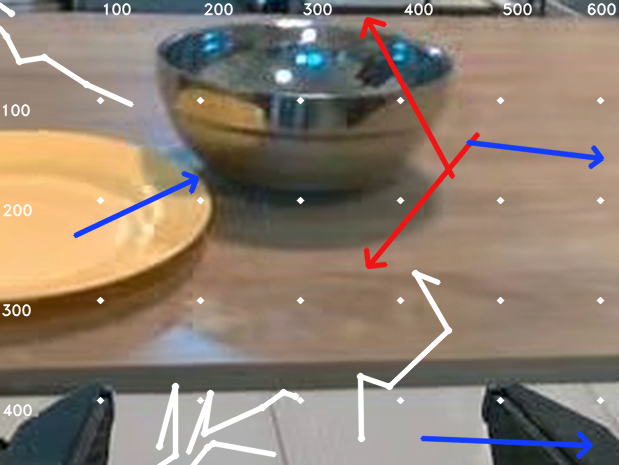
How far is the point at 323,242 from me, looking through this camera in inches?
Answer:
19.0in
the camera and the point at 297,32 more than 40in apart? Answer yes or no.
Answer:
No
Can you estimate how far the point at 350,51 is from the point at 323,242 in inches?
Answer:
6.7in
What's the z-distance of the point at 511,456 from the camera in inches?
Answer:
4.0in
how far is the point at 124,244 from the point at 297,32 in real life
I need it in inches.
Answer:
8.9in
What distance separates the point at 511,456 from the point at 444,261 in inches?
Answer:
14.8in
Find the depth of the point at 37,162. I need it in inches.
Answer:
20.5in
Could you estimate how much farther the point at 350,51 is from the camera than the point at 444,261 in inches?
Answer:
5.2in
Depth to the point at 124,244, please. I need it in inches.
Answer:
17.5in
